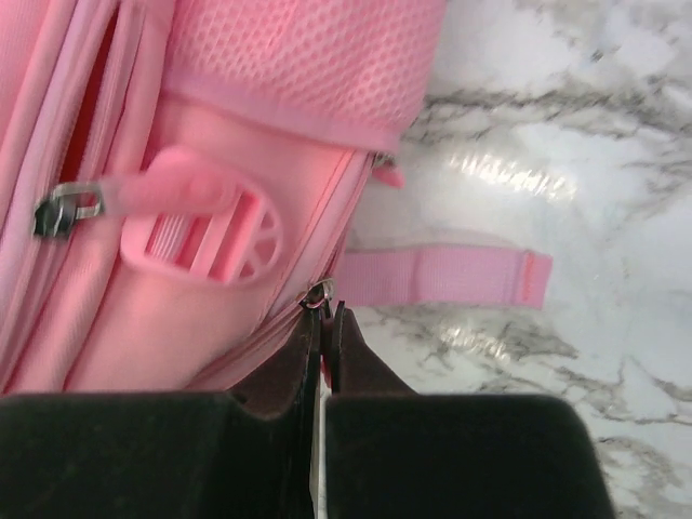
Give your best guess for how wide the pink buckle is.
approx. 1.9 inches
